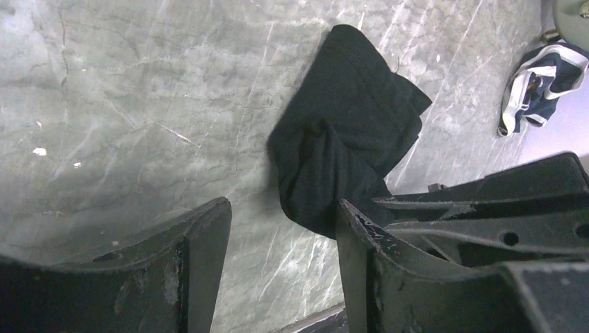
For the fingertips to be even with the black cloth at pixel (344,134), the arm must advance 55mm.
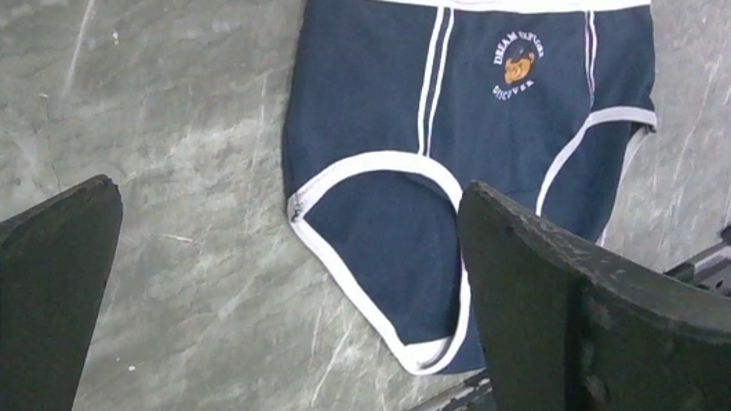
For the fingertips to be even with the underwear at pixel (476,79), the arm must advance 124mm.
